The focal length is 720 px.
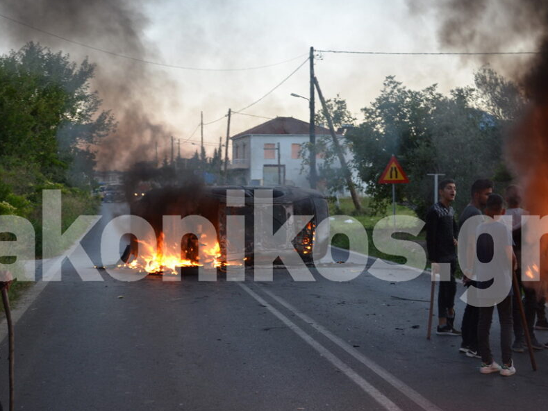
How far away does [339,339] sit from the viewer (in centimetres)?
818

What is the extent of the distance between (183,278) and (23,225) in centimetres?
595

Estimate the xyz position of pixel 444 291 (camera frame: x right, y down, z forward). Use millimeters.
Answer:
(2010, 1018, 8492)

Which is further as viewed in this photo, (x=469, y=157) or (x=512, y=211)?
(x=469, y=157)

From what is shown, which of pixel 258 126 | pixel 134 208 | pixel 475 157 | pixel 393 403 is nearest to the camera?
pixel 393 403

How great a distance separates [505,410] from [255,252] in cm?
956

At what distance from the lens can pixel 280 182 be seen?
192 ft

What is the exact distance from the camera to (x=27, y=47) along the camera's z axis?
1179 inches

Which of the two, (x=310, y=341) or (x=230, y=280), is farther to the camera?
(x=230, y=280)

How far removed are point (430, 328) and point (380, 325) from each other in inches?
38.7

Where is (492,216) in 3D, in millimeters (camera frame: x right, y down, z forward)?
(2132, 112, 7046)

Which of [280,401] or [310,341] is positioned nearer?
[280,401]

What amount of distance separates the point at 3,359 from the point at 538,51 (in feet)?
19.6

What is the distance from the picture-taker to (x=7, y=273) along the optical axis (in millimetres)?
5071

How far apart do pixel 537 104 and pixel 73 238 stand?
1899 centimetres

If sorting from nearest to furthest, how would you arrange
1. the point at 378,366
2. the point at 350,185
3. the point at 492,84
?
the point at 378,366 < the point at 492,84 < the point at 350,185

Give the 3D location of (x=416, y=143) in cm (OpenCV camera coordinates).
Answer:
(497, -217, 2517)

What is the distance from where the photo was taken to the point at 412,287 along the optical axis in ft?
41.4

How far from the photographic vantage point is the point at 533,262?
25.4ft

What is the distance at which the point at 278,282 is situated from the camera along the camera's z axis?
43.1ft

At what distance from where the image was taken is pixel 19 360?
7286 mm

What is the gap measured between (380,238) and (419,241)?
1.14 metres

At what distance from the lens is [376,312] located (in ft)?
32.9
